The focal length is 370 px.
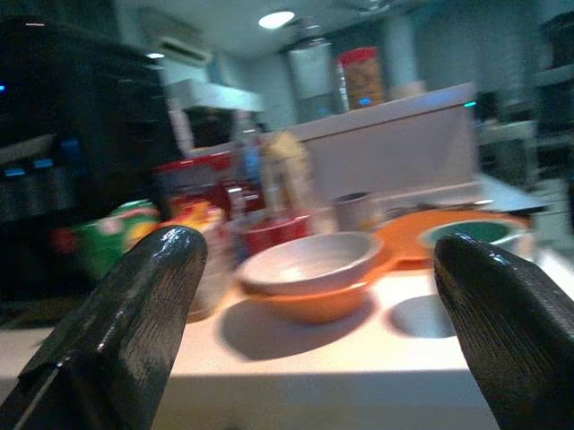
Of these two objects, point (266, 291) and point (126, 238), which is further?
point (126, 238)

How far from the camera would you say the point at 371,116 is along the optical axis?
801mm

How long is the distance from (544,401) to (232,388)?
34.2 cm

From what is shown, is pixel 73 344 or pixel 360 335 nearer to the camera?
pixel 73 344

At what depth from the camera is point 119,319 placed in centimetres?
6.1

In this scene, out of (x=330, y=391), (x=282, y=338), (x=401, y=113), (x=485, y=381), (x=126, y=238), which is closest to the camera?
(x=485, y=381)

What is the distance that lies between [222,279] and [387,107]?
0.52m

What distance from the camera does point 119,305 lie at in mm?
64

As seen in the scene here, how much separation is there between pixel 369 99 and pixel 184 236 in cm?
93.2

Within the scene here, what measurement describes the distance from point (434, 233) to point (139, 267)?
0.34 meters

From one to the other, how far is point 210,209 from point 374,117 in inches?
17.07

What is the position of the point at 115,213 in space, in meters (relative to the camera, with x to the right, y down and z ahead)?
(-0.270, -0.002, 0.556)

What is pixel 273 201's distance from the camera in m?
0.71

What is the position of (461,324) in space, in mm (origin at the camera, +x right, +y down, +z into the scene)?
(41, 27, 88)

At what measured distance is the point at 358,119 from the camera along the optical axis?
0.81 metres

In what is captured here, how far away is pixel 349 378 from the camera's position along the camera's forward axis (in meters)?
0.31

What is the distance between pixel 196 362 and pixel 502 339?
0.37m

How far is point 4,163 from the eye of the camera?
585 mm

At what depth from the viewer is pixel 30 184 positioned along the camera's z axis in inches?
22.79

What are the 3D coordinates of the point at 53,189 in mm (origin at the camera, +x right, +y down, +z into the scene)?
(-374, -41, 568)

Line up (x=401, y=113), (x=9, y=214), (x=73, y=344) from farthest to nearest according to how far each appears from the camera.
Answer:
(x=401, y=113), (x=9, y=214), (x=73, y=344)

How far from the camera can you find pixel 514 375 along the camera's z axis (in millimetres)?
69

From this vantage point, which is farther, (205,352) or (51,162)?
(51,162)
